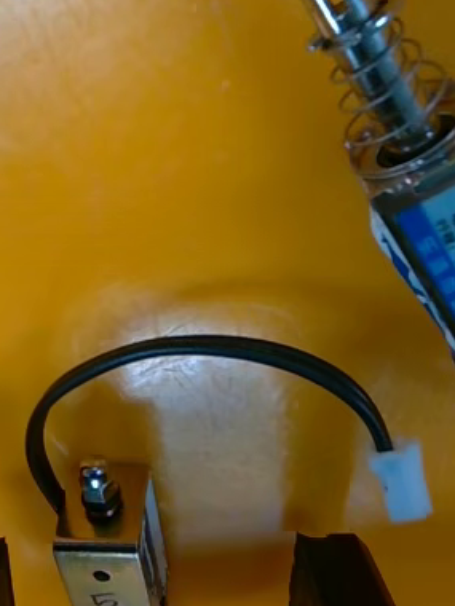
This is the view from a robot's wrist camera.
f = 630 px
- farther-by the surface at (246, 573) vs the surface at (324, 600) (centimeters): 3
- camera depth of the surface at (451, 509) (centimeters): 11
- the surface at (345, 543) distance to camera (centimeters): 10
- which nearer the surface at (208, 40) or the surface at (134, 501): surface at (208, 40)
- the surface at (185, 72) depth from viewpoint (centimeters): 7
